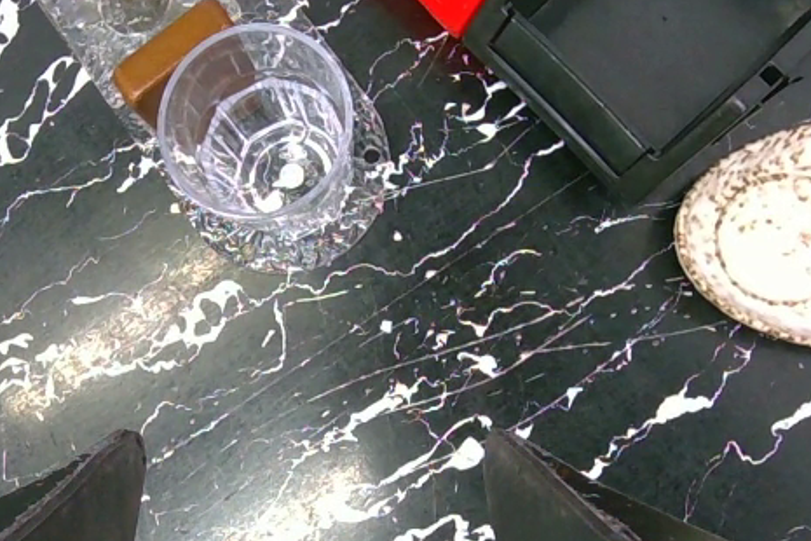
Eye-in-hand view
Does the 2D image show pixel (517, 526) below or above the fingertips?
In the 2D image, pixel (517, 526) is below the fingertips.

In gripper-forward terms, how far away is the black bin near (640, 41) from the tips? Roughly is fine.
It's 27 cm.

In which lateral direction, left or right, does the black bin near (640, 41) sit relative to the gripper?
It's right for the black bin near (640, 41).

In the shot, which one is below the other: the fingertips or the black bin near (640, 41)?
The fingertips appear below the black bin near (640, 41) in the shot.

